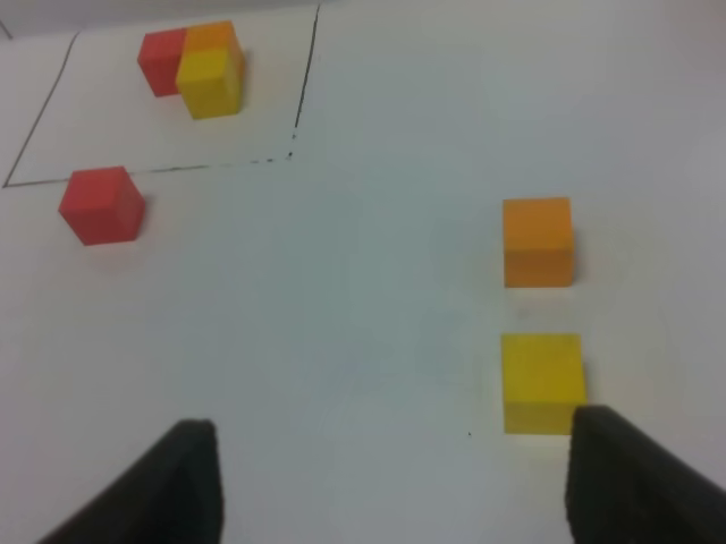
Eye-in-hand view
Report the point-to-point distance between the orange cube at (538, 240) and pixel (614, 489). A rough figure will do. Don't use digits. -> twelve inches
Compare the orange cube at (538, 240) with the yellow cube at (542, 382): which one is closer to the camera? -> the yellow cube
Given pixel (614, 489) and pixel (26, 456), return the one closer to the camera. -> pixel (614, 489)
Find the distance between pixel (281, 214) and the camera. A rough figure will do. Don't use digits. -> twenty inches
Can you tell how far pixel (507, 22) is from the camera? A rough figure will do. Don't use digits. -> twenty-five inches
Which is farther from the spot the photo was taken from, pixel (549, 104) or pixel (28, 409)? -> pixel (549, 104)
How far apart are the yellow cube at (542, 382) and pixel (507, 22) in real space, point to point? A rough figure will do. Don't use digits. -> sixteen inches
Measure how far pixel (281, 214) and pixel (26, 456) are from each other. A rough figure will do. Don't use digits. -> nine inches
